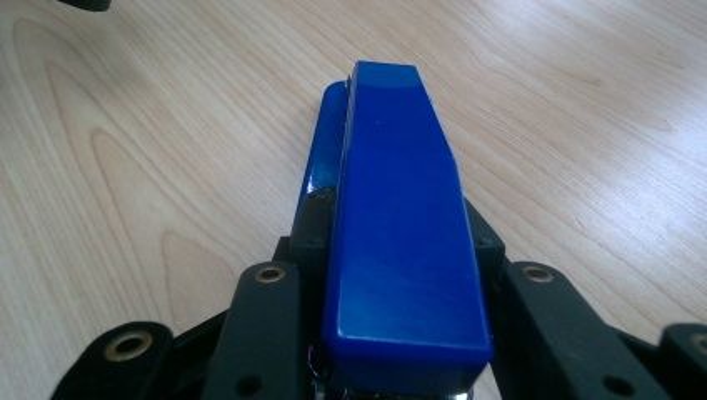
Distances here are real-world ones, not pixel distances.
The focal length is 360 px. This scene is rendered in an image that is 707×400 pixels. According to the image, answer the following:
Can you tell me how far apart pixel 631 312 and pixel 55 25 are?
0.919 ft

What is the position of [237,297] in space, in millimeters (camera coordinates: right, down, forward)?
(-21, 18, 65)

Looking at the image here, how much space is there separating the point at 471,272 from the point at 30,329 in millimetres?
125

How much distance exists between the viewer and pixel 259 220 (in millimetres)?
133

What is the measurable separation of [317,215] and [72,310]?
8.5 centimetres

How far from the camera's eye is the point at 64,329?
0.350ft

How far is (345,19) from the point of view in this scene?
0.206 metres

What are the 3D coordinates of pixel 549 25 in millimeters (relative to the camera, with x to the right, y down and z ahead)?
(125, -110, 229)

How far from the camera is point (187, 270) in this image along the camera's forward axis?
120 mm

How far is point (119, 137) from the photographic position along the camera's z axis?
146 millimetres

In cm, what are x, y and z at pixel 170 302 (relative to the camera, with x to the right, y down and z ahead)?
(-5.7, 3.3, 11.4)

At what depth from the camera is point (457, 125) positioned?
171 mm

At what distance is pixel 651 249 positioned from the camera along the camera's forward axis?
0.145m

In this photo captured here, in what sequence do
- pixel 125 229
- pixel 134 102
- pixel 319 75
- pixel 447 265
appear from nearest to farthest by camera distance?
pixel 447 265 < pixel 125 229 < pixel 134 102 < pixel 319 75

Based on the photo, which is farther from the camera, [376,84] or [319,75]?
[319,75]

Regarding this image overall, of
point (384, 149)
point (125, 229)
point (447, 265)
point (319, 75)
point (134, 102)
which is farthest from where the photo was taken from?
point (319, 75)

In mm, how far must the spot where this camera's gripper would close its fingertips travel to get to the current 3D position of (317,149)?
39

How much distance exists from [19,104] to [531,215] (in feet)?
0.708

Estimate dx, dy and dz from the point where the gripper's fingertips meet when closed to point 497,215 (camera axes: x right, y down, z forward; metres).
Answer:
(0.049, 0.000, 0.033)

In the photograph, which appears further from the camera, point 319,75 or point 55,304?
point 319,75

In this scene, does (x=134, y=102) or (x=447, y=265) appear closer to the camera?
(x=447, y=265)

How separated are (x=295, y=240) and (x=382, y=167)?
0.027 meters

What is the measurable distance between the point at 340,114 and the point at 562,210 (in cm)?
10.1

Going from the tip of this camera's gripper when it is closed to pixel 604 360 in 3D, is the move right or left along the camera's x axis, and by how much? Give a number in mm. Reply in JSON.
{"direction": "right", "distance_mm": 27}

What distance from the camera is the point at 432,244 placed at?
0.071 metres

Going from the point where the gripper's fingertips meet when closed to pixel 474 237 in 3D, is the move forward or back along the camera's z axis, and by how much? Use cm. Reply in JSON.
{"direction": "back", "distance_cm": 3.2}

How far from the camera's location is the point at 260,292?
6.6 cm
